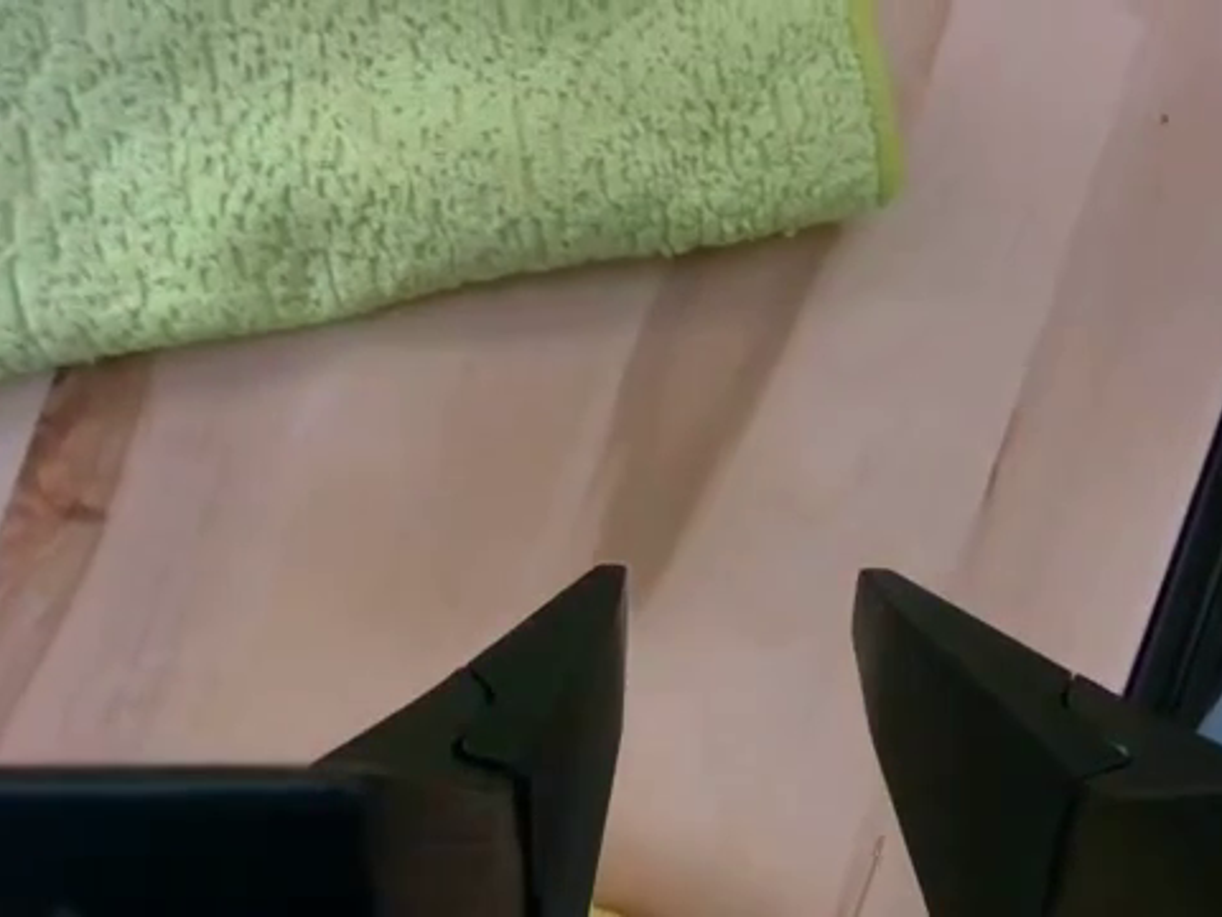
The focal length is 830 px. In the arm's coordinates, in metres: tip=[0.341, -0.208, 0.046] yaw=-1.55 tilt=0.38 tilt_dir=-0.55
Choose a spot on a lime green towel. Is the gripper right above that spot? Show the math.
Lime green towel: at (169, 169)
Where the gripper would land: (677, 555)
Offset right in the picture ≈ -0.087 m
Offset up in the picture ≈ 0.068 m
Picture right, in the arm's axes = (cos(yaw), sin(yaw)) = (cos(-1.55), sin(-1.55)) = (0.021, -1.000)
Picture up, in the arm's axes = (-sin(yaw), cos(yaw)) = (1.000, 0.021)
Move = offset right × picture right + offset up × picture up = -0.087 × (0.021, -1.000) + 0.068 × (1.000, 0.021) = (0.066, 0.088) m
Goal = tip + move = (0.341, -0.208) + (0.066, 0.088) = (0.407, -0.120) m
Distance to move = √(0.066² + 0.088²) = 0.110 m
Lined up (within 0.02 m)? 0.110 ≥ 0.02, so no
